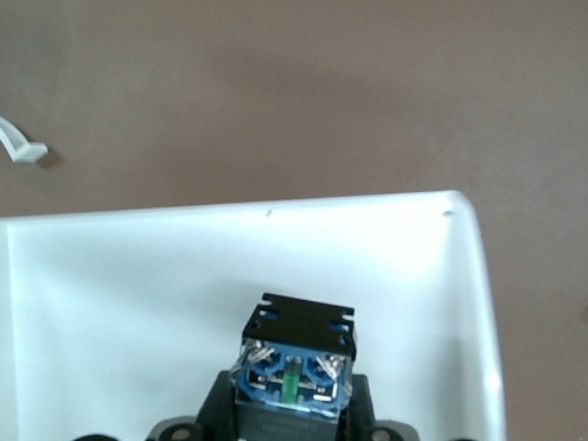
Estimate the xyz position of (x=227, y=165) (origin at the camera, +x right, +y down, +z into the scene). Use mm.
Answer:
(-67, -55, 469)

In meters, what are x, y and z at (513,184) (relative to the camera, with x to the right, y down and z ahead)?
(0.204, -0.034, 0.412)

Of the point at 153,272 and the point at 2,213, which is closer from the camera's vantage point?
the point at 153,272

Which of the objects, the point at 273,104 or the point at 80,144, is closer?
the point at 273,104

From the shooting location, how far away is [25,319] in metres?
0.291

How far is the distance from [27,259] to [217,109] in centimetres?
24.2

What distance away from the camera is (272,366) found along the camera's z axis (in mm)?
131

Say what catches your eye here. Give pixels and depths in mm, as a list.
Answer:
- white drawer (109, 301): 283 mm
- blue relay (293, 378): 130 mm

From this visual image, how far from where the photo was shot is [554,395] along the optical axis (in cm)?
40.6

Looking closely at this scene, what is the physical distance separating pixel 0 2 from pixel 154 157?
0.800 ft

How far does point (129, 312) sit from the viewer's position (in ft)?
0.920

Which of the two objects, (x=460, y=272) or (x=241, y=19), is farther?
(x=241, y=19)

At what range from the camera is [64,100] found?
19.92 inches

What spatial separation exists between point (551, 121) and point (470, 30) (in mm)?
113

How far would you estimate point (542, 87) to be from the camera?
1.331 ft

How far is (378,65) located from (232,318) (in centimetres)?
29.0

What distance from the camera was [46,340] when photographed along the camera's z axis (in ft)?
0.957

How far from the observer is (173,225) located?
0.873 feet
